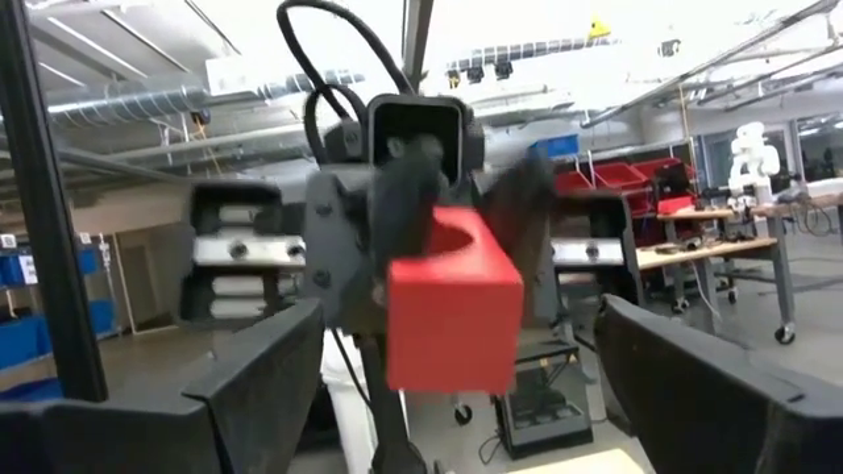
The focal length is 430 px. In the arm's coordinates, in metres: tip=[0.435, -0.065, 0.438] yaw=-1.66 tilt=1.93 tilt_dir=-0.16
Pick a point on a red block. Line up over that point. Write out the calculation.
Red block: pixel (452, 300)
Spot straight below the gripper: (465, 310)
Error right in the image ≈ -0.003 m
Error up in the image ≈ -0.013 m (measured parallel to the ground, though from here the point appears above the landing spot)
Image right, in the arm's axes = (cos(yaw), sin(yaw)) = (cos(-1.66), sin(-1.66)) = (-0.089, -0.996)
Image up, in the arm's axes = (-sin(yaw), cos(yaw)) = (0.996, -0.089)
Move = error right · image right + error up · image up = -0.003 · (-0.089, -0.996) + (-0.013) · (0.996, -0.089) = (-0.013, 0.004) m
New position = tip + move = (0.435, -0.065) + (-0.013, 0.004) = (0.422, -0.061) m
Length of the move = √((-0.013)² + 0.004²) = 0.014 m
Already lined up (within 0.02 m)? 0.014 < 0.02, so yes
